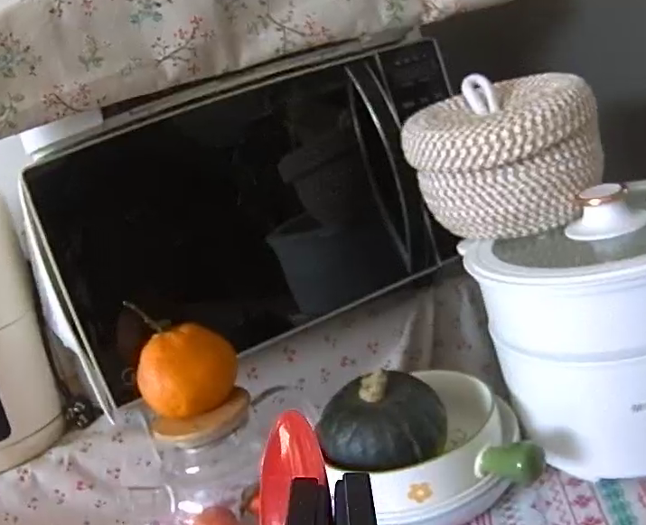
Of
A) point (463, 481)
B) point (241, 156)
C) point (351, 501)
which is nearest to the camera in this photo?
point (351, 501)

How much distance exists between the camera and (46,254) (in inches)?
22.57

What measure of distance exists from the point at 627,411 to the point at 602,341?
5.9 centimetres

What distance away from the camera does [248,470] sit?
54.6 centimetres

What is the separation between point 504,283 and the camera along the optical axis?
0.464m

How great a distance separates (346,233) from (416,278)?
0.389 ft

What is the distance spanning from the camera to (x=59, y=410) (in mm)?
681

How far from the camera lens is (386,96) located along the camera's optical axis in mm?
688

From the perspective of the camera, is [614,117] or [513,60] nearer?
[614,117]

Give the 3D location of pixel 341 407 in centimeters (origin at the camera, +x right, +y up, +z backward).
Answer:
(1.5, -11.3, -51.5)

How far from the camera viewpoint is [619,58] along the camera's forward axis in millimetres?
705

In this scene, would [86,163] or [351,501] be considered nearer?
[351,501]

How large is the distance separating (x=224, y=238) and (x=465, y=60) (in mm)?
457

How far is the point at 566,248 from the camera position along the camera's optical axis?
48.1 centimetres

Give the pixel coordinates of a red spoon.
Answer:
[286, 473]

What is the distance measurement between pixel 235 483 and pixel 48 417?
25.3 cm

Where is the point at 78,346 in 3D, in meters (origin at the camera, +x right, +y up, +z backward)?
(-0.236, -0.078, -0.608)

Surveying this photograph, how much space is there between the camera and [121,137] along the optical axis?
23.14 inches
